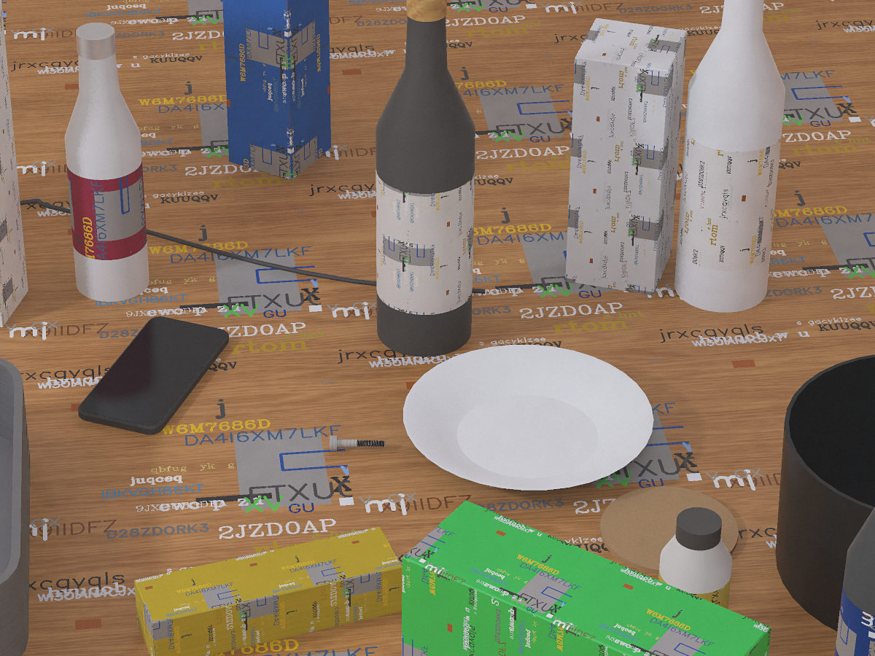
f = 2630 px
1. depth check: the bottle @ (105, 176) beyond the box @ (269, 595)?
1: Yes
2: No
1
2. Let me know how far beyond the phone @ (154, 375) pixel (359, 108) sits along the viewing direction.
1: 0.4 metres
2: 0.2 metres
1
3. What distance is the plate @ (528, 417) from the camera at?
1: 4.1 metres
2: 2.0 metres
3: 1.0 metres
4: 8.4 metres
2
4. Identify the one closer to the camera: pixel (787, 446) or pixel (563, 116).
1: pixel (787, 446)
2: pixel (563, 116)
1
